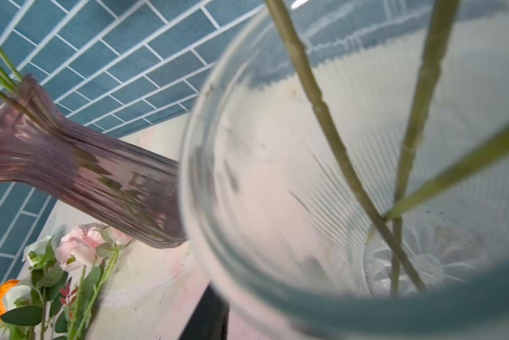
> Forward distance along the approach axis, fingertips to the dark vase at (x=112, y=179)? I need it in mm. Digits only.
137
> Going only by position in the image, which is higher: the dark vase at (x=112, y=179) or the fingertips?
the dark vase at (x=112, y=179)
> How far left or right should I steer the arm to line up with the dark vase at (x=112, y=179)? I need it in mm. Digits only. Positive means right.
-145
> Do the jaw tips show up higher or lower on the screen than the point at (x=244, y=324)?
higher
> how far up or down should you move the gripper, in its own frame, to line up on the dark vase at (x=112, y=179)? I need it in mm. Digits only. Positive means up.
-58
